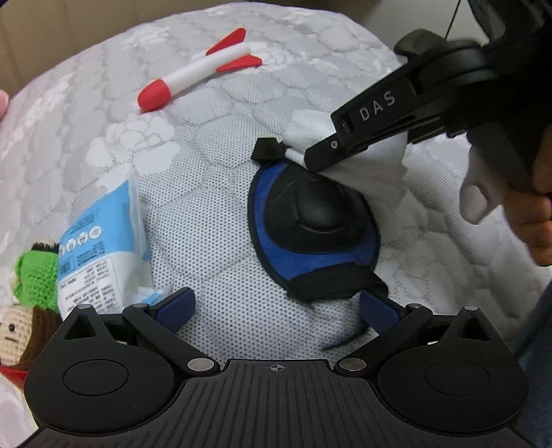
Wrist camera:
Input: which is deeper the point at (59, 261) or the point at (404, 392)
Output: point at (59, 261)
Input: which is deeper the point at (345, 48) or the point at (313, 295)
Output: point at (345, 48)
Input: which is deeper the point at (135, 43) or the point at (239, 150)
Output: point at (135, 43)
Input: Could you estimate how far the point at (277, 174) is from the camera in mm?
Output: 206
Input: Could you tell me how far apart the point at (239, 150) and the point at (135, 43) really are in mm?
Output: 429
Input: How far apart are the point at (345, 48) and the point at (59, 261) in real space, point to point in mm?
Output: 474
